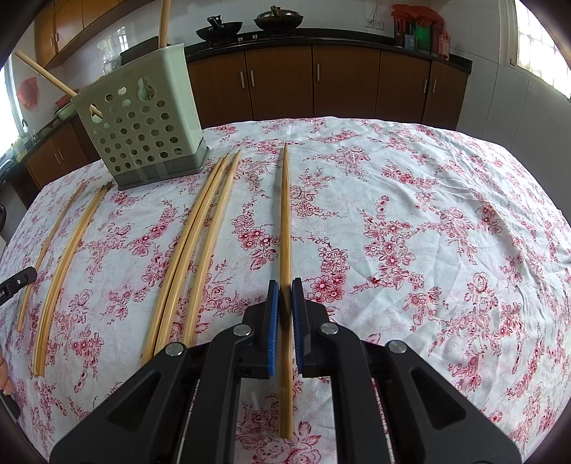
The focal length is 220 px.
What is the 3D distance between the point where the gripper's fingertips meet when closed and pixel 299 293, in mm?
25

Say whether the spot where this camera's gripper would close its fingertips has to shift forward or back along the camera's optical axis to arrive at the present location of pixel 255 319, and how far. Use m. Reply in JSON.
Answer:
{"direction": "back", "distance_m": 0.041}

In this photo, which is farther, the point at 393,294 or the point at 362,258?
the point at 362,258

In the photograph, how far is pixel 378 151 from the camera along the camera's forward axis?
0.238 metres

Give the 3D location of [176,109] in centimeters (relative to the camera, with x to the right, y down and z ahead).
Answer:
(-10.3, -11.5, 16.5)

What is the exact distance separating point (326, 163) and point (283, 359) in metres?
0.187

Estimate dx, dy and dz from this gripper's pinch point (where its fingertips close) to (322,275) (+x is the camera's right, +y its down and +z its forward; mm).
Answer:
(23, -9, 8)

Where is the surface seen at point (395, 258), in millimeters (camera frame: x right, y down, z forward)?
(77, 19, 140)

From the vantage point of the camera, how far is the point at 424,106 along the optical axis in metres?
1.116

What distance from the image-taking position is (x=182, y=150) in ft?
0.669

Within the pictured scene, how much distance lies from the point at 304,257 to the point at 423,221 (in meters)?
0.109

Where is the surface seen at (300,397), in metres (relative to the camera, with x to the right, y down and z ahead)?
(0.008, 0.085, 0.090)

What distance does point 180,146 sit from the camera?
0.199 metres

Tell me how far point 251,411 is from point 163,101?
9.63 inches

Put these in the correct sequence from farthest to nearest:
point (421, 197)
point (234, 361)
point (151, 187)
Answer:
point (151, 187), point (421, 197), point (234, 361)

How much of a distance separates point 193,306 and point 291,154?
185 mm

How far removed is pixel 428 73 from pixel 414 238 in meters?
1.540

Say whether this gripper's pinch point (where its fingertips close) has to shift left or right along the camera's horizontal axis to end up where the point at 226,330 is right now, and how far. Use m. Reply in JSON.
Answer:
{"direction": "left", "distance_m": 0.024}

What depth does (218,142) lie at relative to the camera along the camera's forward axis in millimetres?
269

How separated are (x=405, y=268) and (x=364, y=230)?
4.3 cm

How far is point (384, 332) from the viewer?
0.354ft

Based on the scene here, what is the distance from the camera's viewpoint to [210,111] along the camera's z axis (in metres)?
1.181

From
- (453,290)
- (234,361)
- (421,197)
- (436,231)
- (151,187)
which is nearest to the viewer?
(234,361)

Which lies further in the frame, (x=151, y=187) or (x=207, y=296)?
(x=151, y=187)

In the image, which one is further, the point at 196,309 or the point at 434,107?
the point at 434,107

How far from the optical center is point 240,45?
2.877 feet

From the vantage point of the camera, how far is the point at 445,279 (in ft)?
0.406
